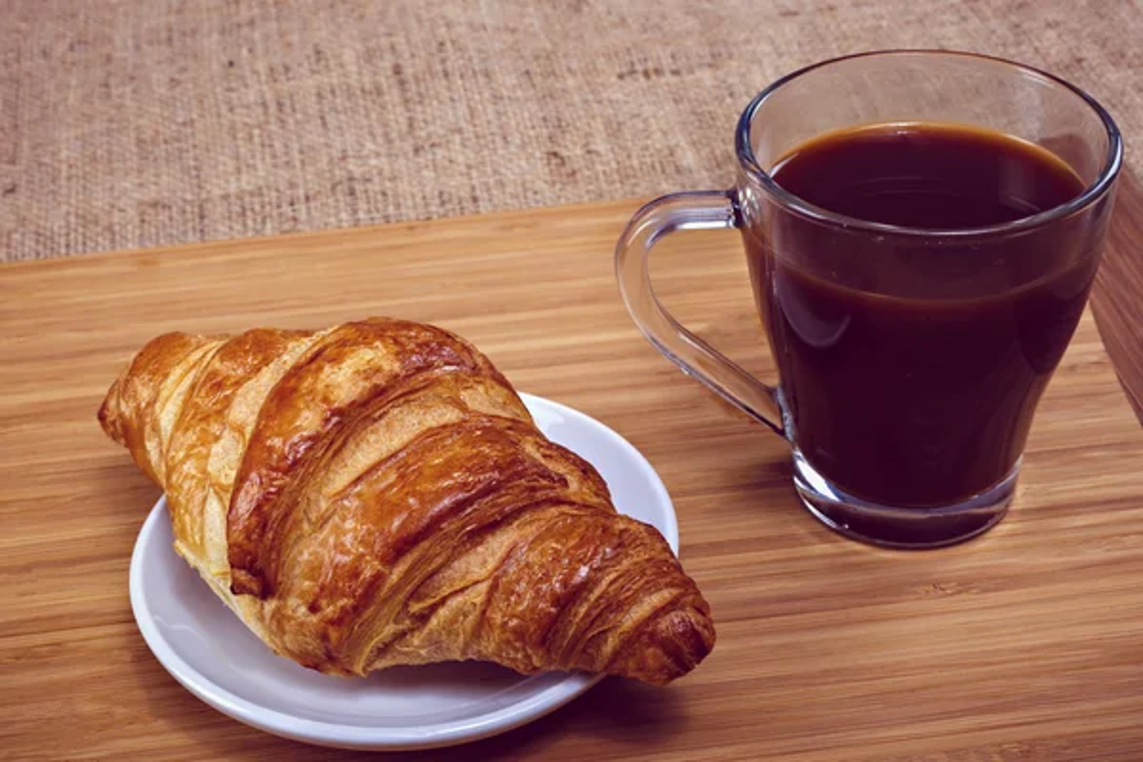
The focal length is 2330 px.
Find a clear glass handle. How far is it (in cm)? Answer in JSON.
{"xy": [663, 322], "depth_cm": 57.1}
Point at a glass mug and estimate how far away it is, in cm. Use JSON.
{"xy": [898, 296], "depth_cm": 52.0}
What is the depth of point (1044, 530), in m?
0.569
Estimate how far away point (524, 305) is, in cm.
65.0
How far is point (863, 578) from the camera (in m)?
0.558
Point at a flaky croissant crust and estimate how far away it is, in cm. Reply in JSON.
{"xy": [397, 507], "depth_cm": 51.0}
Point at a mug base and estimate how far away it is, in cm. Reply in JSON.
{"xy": [900, 517], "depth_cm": 56.5}
